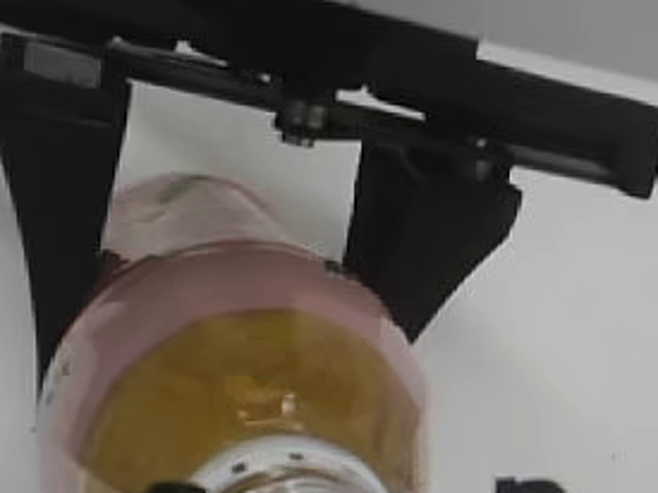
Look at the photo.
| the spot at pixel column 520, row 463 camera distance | 43.1 centimetres |
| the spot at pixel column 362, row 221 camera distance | 26.0 centimetres |
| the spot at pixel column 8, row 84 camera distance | 21.9 centimetres |
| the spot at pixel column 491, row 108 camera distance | 24.0 centimetres |
